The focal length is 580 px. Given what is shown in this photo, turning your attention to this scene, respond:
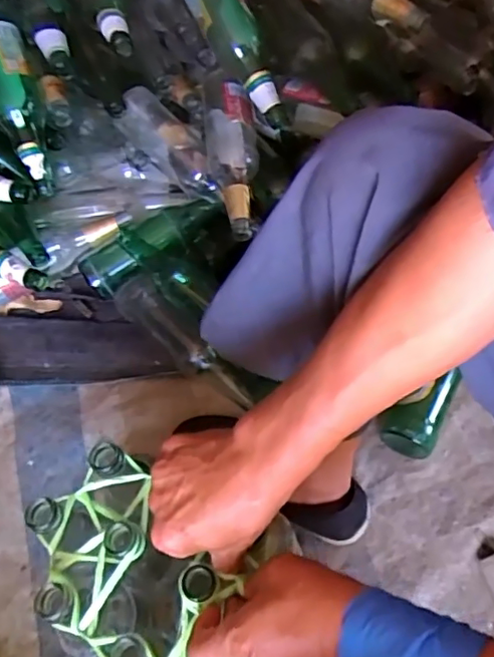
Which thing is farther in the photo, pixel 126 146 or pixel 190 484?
pixel 126 146

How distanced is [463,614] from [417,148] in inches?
21.09

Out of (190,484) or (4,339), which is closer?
(190,484)

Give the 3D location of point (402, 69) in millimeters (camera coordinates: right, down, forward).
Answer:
(202, -337, 742)

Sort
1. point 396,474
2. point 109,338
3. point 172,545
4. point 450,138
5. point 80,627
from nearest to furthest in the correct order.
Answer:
point 450,138 < point 172,545 < point 80,627 < point 396,474 < point 109,338

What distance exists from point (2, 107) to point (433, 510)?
2.445ft

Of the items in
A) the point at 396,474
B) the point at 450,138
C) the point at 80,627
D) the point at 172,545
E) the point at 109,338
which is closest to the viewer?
the point at 450,138

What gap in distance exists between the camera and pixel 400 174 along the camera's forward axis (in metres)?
0.332

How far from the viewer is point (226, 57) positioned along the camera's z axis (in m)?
0.727

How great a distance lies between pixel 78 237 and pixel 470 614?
673mm

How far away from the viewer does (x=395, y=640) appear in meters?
0.323

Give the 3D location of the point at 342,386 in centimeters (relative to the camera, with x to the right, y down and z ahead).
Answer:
(5.6, 3.4, 33.8)

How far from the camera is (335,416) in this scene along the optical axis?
34.8cm

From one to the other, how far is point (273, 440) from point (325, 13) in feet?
2.090

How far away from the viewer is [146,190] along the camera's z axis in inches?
34.16

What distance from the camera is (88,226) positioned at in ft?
2.666

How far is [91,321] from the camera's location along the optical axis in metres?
0.835

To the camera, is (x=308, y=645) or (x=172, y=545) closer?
(x=308, y=645)

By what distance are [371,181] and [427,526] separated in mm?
489

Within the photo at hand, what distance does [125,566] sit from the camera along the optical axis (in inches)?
17.93

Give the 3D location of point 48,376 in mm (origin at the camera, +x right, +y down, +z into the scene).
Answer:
(-274, 66, 802)

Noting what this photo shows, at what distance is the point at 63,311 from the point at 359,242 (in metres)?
0.597

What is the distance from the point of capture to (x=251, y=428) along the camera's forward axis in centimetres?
38.2
